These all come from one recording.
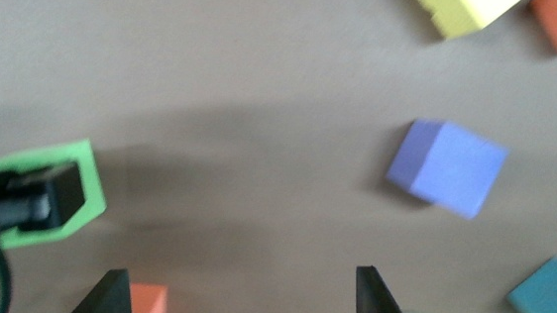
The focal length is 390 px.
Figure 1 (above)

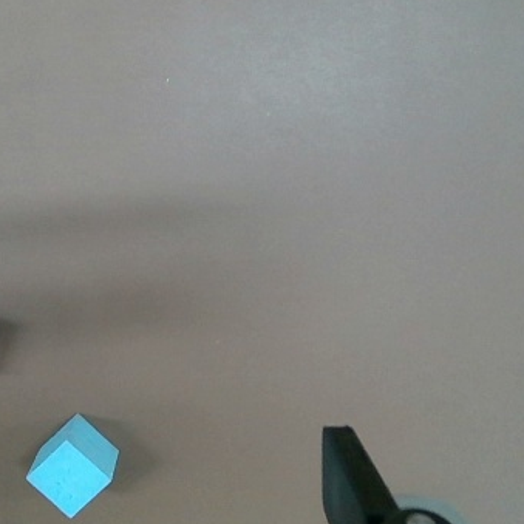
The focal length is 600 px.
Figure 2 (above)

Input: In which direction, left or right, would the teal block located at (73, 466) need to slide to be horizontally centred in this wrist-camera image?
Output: right
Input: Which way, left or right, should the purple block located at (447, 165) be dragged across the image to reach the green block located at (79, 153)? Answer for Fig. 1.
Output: left
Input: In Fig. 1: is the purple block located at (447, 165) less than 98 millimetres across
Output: yep
